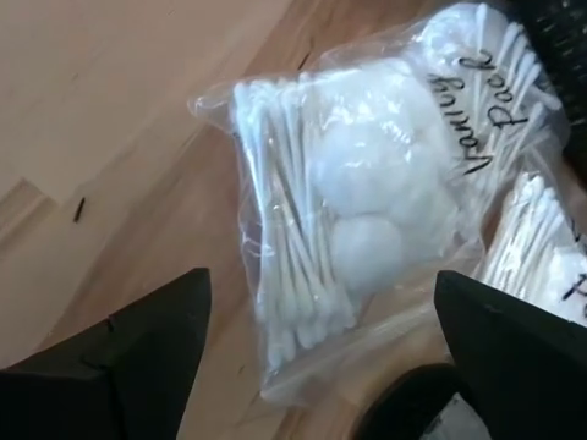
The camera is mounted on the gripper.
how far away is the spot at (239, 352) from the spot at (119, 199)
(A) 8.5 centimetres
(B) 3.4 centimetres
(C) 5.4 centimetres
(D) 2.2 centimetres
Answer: C
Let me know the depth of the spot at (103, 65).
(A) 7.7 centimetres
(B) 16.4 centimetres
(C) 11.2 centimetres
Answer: C
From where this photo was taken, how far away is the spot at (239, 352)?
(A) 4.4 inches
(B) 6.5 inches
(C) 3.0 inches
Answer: A
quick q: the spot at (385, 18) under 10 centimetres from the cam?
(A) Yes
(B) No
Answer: B
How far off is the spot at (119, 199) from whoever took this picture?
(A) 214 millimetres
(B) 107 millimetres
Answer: B
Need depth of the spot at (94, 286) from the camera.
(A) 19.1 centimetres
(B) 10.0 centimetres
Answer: B
